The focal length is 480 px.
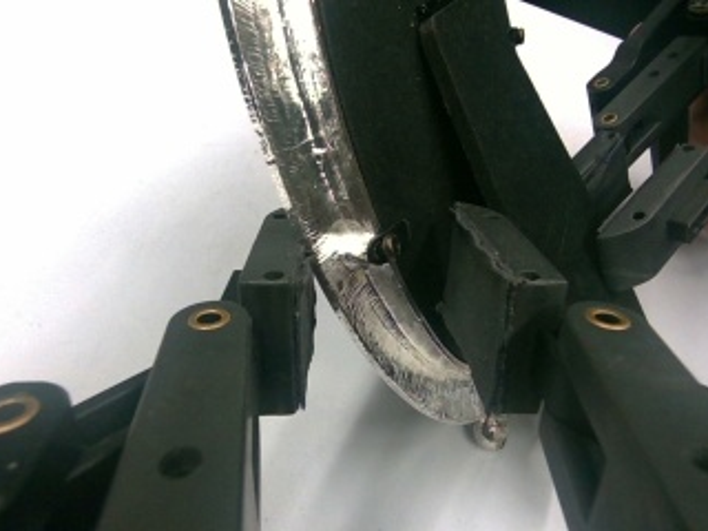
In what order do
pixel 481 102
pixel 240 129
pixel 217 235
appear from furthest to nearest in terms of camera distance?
pixel 240 129
pixel 217 235
pixel 481 102

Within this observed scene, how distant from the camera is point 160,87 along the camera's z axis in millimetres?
241

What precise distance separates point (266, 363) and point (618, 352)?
53 mm

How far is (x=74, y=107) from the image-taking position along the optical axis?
0.713ft

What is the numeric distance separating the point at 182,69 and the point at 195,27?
1.98 inches

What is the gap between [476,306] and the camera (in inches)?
3.44

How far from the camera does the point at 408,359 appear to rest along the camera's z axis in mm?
102

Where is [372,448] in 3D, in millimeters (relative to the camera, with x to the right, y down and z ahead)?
(6, 55, 145)

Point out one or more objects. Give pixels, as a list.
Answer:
- oval mirror (326, 209)

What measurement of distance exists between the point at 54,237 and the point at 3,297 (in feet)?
0.090

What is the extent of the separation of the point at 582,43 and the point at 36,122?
1.323ft

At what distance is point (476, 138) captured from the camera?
0.337ft

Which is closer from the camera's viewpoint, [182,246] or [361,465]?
[361,465]

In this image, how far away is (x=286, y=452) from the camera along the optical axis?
0.139 meters

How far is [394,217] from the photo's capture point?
0.314ft

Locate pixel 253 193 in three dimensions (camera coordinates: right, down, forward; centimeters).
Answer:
(-4.3, -3.1, 20.4)

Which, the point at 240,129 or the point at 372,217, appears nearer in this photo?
the point at 372,217

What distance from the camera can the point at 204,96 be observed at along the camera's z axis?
244mm
